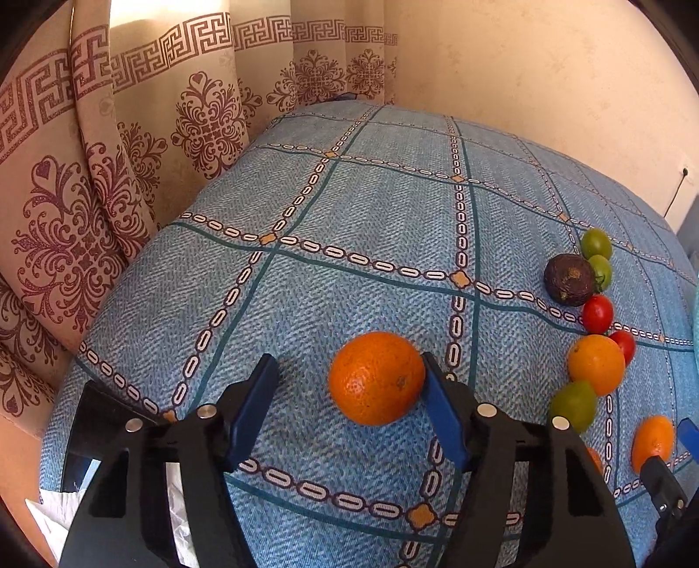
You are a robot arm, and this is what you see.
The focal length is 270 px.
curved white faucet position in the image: Curved white faucet not found.
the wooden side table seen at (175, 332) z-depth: Not visible.
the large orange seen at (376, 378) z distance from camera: 9.1 cm.
